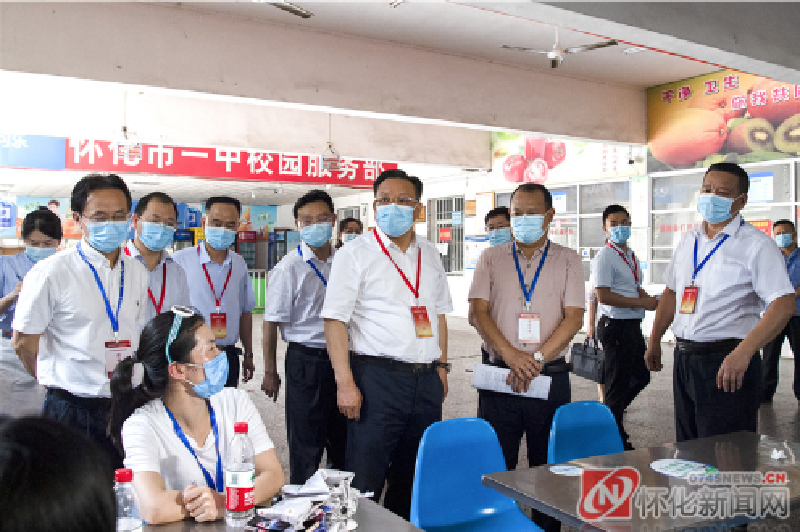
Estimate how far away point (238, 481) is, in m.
1.566
